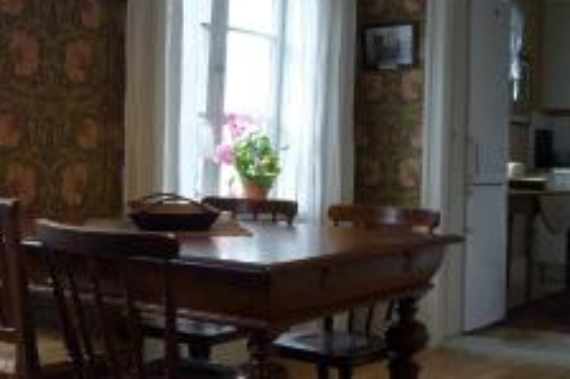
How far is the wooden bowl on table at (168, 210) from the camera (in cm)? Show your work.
Edge pixels: (128, 210), (220, 215)
Physical size ≈ 27.8 cm
Size in pixels = sqrt((220 - 128)^2 + (215 - 210)^2) = 92 px
Focal length ≈ 860 px
Distance = focal length * physical size / size in pixels = 860 * 27.8 / 92 = 259.9 cm
